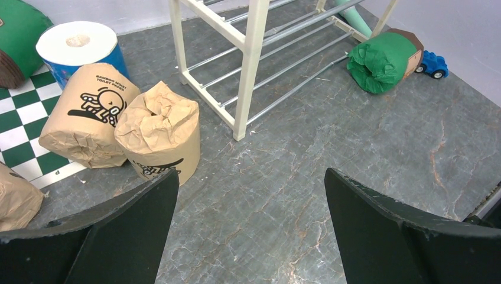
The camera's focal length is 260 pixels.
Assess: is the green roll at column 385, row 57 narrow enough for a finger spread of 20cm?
Yes

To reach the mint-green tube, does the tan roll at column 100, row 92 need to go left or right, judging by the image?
Right

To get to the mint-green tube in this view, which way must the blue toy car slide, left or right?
Left

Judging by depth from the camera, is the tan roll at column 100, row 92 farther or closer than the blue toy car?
Closer

